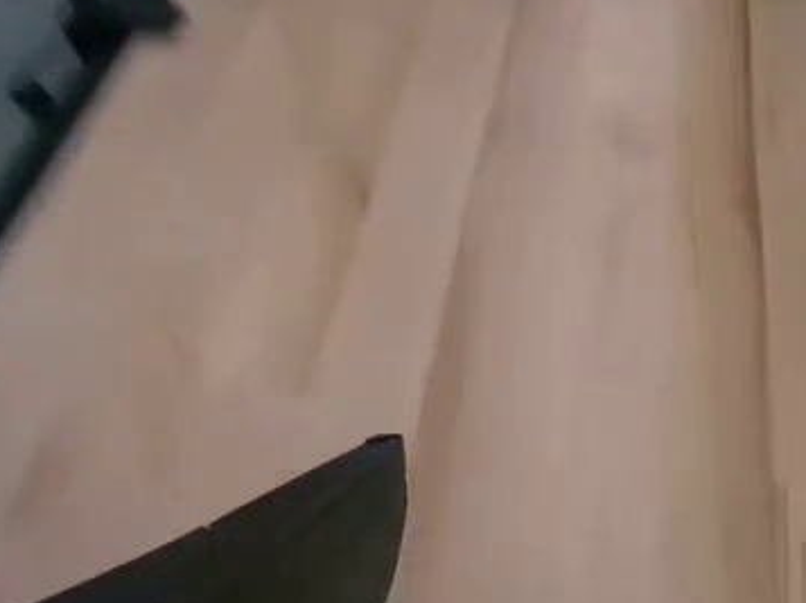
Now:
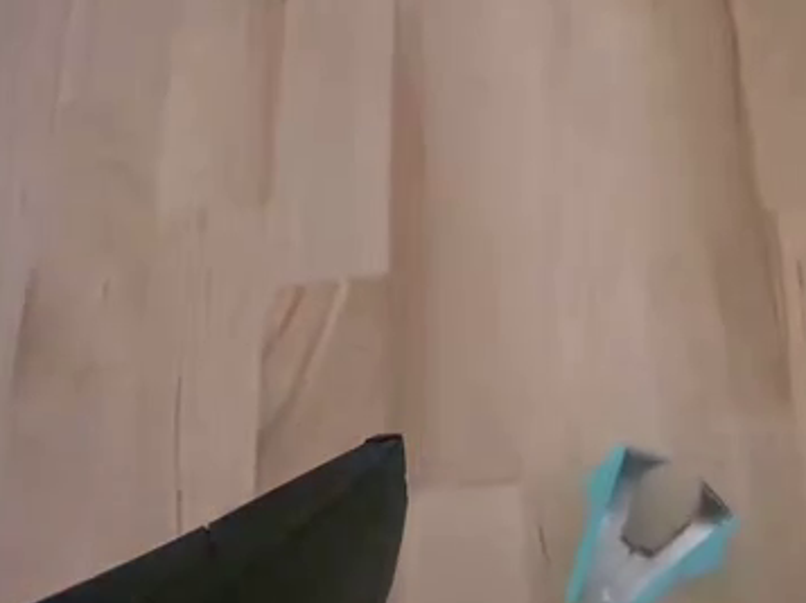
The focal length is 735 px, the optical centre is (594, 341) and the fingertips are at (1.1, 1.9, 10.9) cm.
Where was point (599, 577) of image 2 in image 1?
out of view
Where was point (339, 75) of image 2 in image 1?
[397, 290]
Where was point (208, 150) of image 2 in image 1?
[261, 338]
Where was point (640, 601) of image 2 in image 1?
out of view
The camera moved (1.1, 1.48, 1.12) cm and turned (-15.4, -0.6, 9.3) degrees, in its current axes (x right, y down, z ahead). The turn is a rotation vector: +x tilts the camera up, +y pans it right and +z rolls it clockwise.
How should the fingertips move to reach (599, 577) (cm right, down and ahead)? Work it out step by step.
In image 1: out of view, so can't triangulate
Estimated depth: about 22.4 cm
Right of the camera = (x - centre x) * depth / focal length = (599 - 594) * 22.4 / 735 = 0.2 cm
Down from the camera = (y - centre y) * depth / focal length = (577 - 341) * 22.4 / 735 = 7.2 cm
Offset = (right, down, depth) - fingertips = (0.2, 7.2, 22.4) - (1.1, 1.9, 10.9) = (-0.9, 5.3, 11.5) cm
If I closed now, would that point be between the fingertips? no
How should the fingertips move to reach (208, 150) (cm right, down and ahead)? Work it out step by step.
In image 1: (261, 338)
Lens distortion: small
Without the rotation = (261, 338) rotated by (15.4, 0.6, -9.3) degrees = (249, 193)
Disparity in y = 193 - 150 = 43 px
Pixels from centre = 193 - 341 = -148 px
Depth = (focal length * move down - pixels from centre * move ahead) / disparity = (735 * 1.48 - (-148) * 1.12) / 43 = (1087.8 - (-165.76)) / 43 = 1253.56 / 43 = 29.2 cm
Right of the camera = (x - centre x) * depth / focal length = (208 - 594) * 29.2 / 735 = -15.3 cm
Down from the camera = (y - centre y) * depth / focal length = (150 - 341) * 29.2 / 735 = -7.6 cm
Offset = (right, down, depth) - fingertips = (-15.3, -7.6, 29.2) - (1.1, 1.9, 10.9) = (-16.4, -9.5, 18.3) cm
If I closed now, would that point be between the fingertips? no
